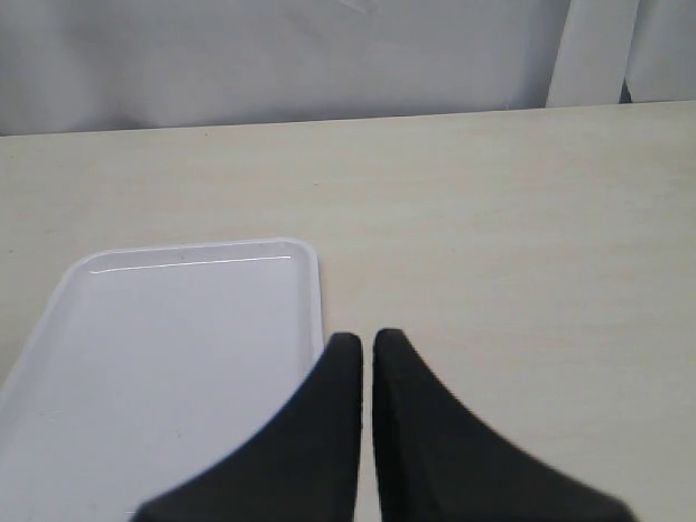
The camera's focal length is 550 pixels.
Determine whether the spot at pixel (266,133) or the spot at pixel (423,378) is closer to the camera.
The spot at pixel (423,378)
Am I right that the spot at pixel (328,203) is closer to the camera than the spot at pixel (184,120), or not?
Yes
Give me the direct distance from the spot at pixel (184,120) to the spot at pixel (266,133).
~12.0cm
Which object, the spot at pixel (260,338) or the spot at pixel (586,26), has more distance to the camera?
The spot at pixel (586,26)
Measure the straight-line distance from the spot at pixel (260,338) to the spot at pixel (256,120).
~41.9cm
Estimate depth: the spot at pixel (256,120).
~72.1cm
